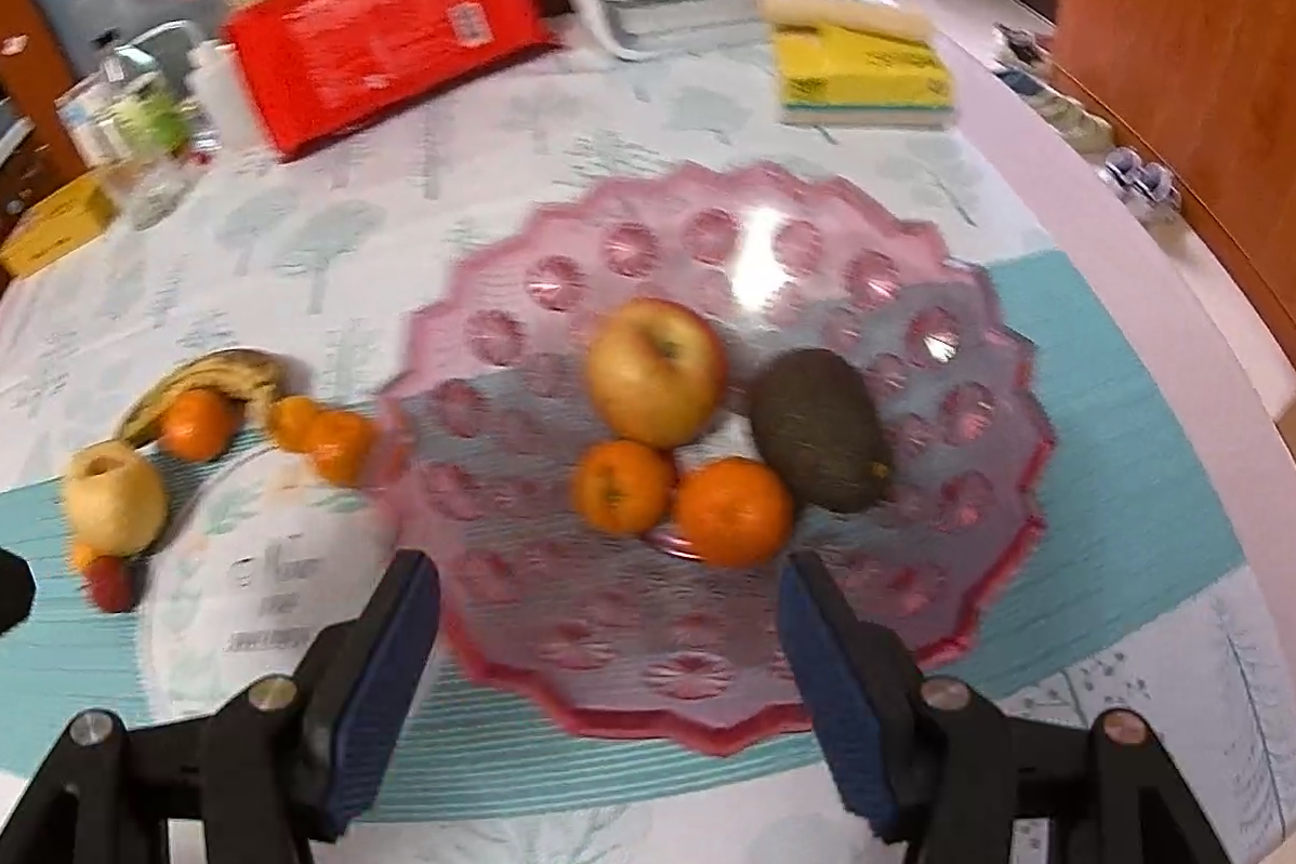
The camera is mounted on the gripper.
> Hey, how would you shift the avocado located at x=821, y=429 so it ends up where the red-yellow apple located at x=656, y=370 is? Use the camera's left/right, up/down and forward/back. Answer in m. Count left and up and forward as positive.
[+0.062, +0.023, +0.028]
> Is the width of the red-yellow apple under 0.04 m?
no
